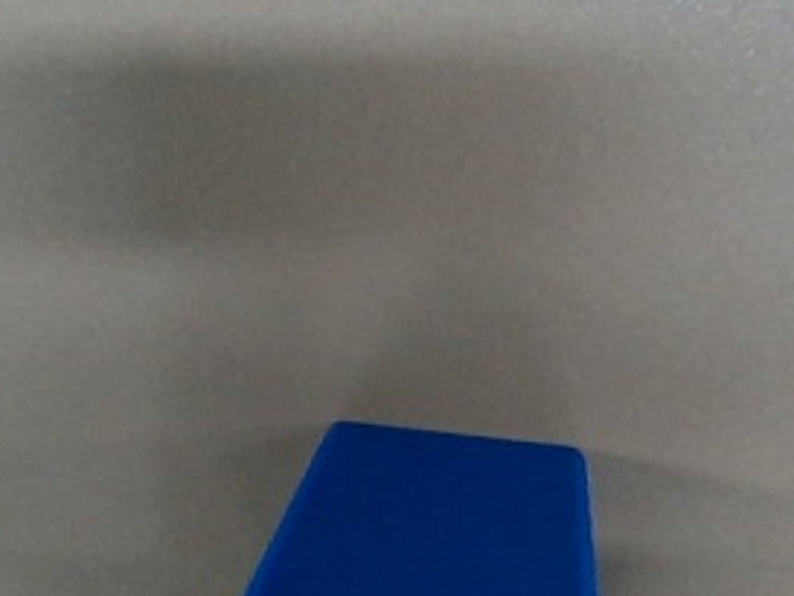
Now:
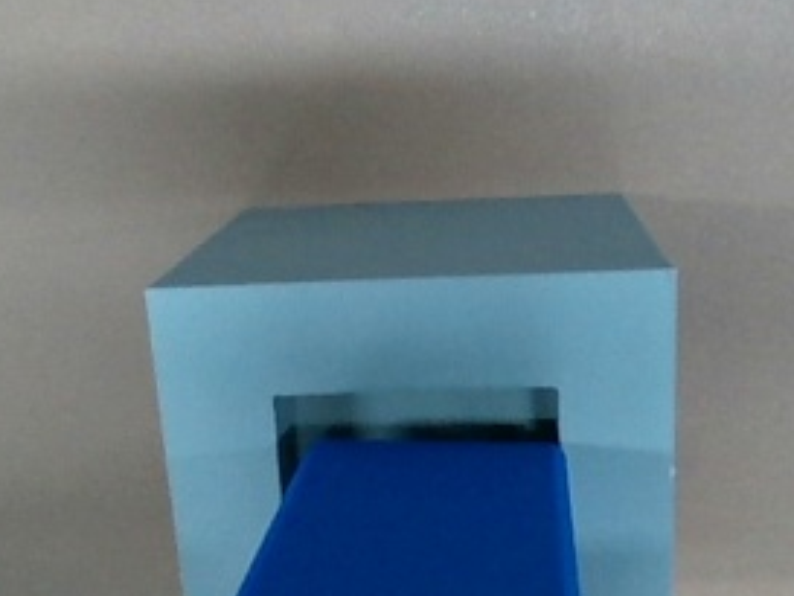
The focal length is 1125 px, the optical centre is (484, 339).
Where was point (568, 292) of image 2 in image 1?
out of view
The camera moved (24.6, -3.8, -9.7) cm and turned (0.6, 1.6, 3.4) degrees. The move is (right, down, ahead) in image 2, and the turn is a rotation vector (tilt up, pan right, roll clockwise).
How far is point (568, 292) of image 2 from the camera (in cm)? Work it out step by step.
Match in image 1: out of view, so can't triangulate
Depth ≈ 18.6 cm
